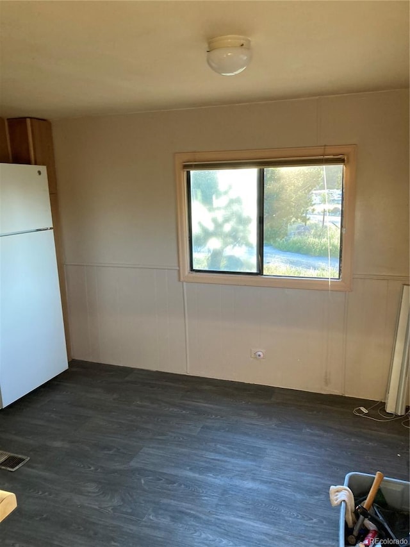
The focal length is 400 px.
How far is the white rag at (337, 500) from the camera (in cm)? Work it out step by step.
Endpoints: (343, 485), (349, 527)
Real size ≈ 18.4 cm
Apparent size = √((349 - 343)² + (527 - 485)²) = 42 px
Distance = focal length · real size / apparent size = 400 · 18.4 / 42 = 175.2 cm
